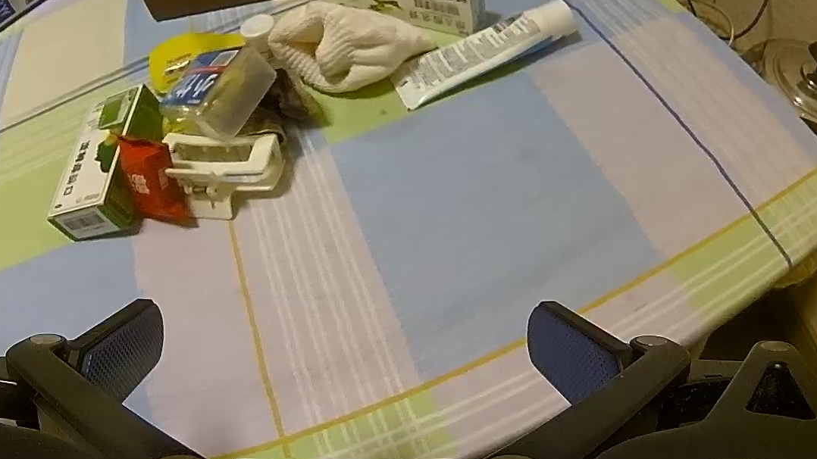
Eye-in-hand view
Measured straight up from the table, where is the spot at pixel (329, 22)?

Approximately 0.051 meters.

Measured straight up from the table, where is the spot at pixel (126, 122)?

Approximately 0.034 meters.

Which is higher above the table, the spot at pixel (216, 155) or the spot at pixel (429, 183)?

The spot at pixel (216, 155).

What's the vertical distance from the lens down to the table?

Approximately 0.281 meters.

